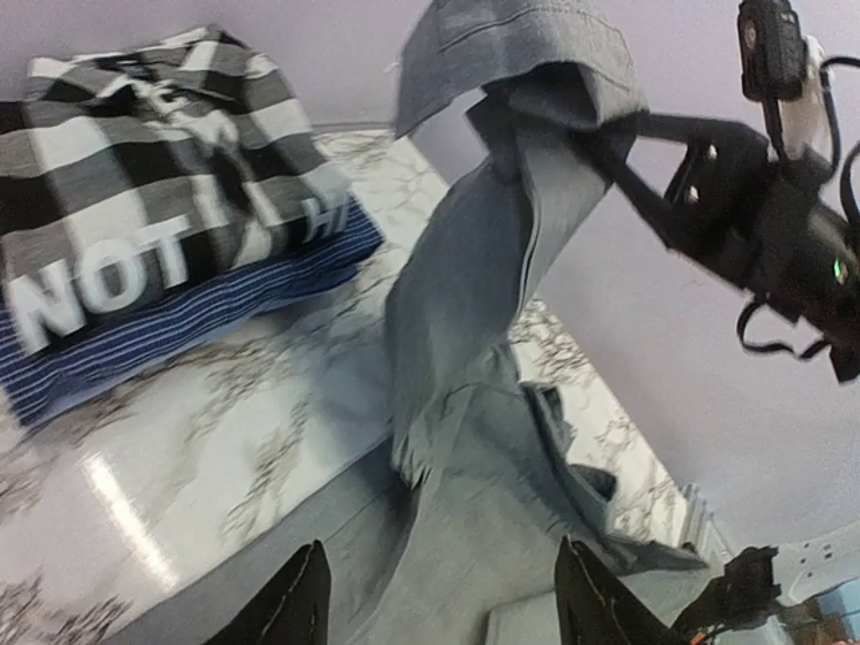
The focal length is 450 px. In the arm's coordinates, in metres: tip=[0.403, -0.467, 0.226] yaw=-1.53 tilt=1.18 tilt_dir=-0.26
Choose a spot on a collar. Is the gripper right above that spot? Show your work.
Collar: pixel (204, 61)
Spot straight below the gripper: (247, 592)
Offset right in the image ≈ -0.152 m
Offset up in the image ≈ 0.305 m
Image right, in the arm's axes = (cos(yaw), sin(yaw)) = (cos(-1.53), sin(-1.53)) = (0.041, -0.999)
Image up, in the arm's axes = (-sin(yaw), cos(yaw)) = (0.999, 0.041)
Move = offset right × image right + offset up × image up = -0.152 × (0.041, -0.999) + 0.305 × (0.999, 0.041) = (0.298, 0.164) m
New position = tip + move = (0.403, -0.467) + (0.298, 0.164) = (0.701, -0.303) m
Length of the move = √(0.298² + 0.164²) = 0.340 m
Lined up (within 0.02 m)? 0.340 ≥ 0.02, so no
